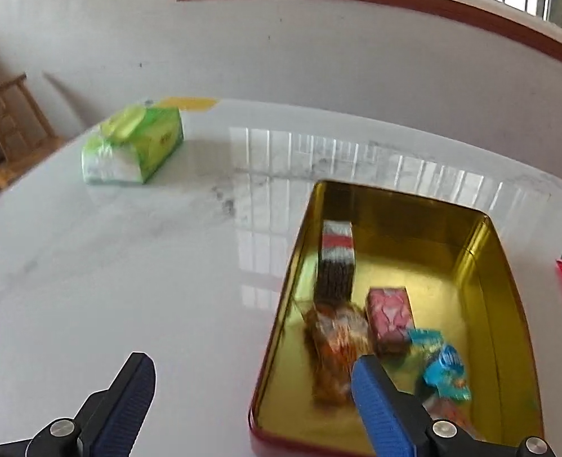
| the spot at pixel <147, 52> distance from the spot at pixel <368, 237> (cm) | 120.9 |
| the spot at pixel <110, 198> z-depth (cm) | 37.9 |
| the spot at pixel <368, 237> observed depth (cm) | 33.2 |
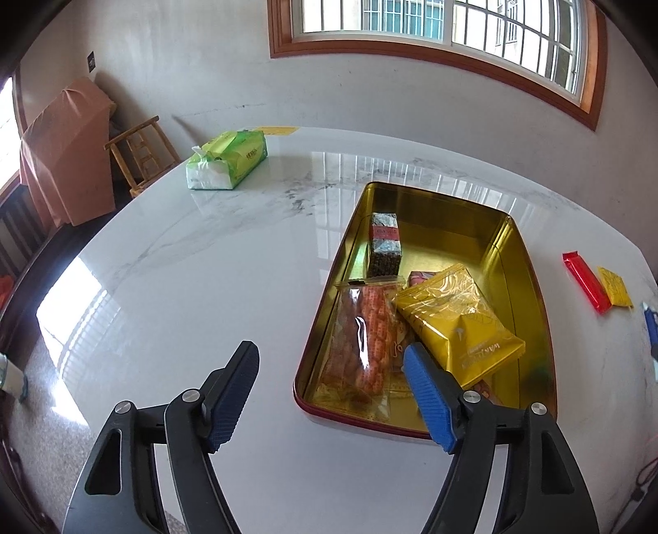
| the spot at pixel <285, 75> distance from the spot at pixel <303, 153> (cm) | 82.2 |
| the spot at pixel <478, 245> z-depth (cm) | 26.7 |
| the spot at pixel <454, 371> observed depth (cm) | 13.6 |
